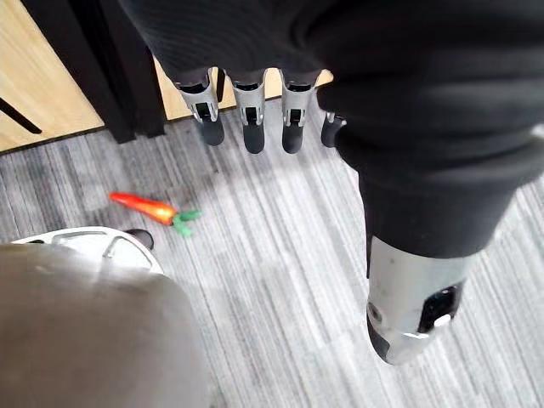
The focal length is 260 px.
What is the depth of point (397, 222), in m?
0.07
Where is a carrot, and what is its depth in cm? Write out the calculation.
Location: (161, 212)
Edge pixels: (118, 192), (172, 217)
Size in pixels = sqrt((172 - 118)^2 + (217 - 192)^2) = 60 px
True size: about 13.4 cm
Depth = focal length * true size / size in pixels = 260 * 13.4 / 60 = 58.1 cm
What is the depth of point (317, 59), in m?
0.06
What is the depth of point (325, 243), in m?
0.69
